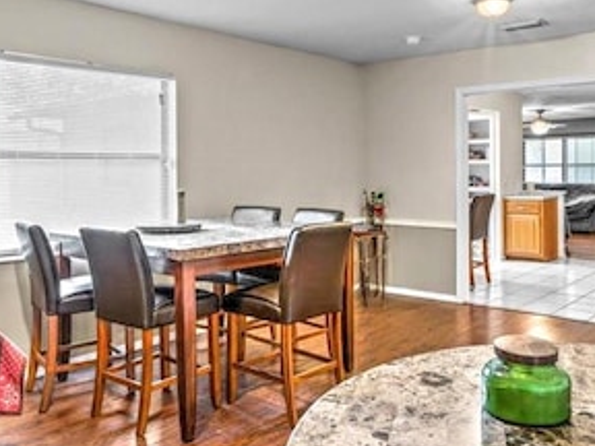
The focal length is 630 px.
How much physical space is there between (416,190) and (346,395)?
4.89m

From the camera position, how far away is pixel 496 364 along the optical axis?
115cm

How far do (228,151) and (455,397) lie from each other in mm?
3837

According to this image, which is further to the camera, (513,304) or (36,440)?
(513,304)

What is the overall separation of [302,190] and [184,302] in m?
2.84

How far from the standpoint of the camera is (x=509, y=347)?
113 centimetres

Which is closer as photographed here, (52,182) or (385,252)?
(52,182)

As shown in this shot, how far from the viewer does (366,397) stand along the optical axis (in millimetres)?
1245

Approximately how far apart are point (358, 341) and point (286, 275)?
1714 mm

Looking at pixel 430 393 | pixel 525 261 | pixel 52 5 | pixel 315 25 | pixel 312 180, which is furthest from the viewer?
pixel 525 261

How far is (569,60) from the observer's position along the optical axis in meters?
4.89

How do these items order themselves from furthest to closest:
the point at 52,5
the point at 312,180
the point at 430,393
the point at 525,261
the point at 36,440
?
the point at 525,261 > the point at 312,180 > the point at 52,5 > the point at 36,440 > the point at 430,393

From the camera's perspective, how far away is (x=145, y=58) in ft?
14.0

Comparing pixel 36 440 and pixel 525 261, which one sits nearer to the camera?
pixel 36 440

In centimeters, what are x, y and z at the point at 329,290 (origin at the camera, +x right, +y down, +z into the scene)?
(16, 33, 322)

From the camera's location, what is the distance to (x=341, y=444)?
1.04m

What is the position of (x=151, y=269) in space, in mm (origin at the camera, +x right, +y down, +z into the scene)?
(-668, 204, 2952)

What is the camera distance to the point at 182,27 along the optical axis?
14.6ft

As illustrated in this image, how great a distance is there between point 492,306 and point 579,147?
7.90 metres

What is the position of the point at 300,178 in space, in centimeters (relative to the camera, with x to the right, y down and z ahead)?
(3, -40, 555)

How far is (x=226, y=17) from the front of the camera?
4.22 metres

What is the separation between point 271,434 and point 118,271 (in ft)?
3.36

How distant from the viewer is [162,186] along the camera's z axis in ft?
14.7
